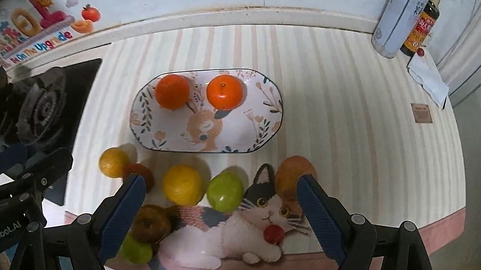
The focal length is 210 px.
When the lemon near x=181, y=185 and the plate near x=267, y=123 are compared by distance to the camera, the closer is the lemon.
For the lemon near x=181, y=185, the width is 67 mm.
